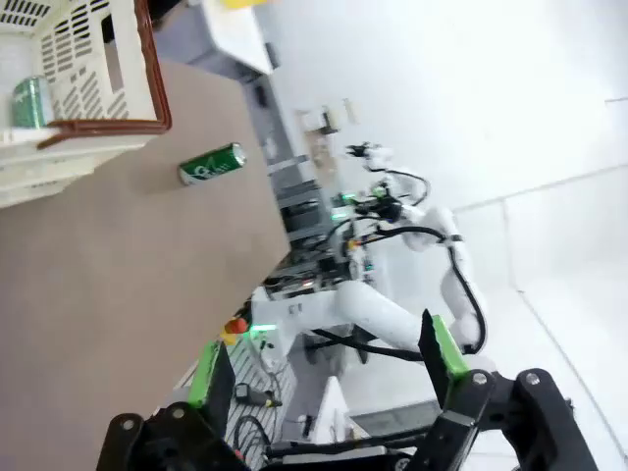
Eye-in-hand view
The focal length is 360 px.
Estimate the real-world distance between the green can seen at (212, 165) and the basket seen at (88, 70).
Just about 34.1cm.

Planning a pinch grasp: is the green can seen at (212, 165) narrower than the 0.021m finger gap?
No

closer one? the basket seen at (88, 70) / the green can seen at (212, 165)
The basket is closer.

